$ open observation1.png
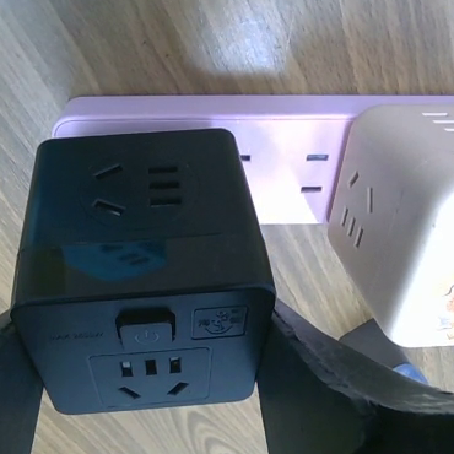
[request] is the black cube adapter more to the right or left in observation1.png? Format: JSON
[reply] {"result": "left"}
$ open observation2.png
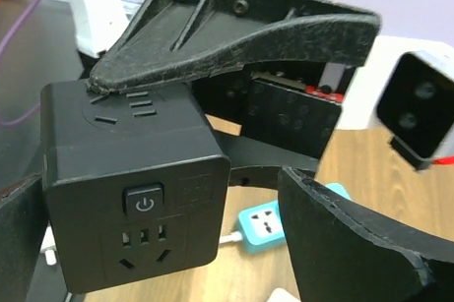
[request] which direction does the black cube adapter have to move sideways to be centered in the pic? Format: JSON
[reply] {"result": "right"}
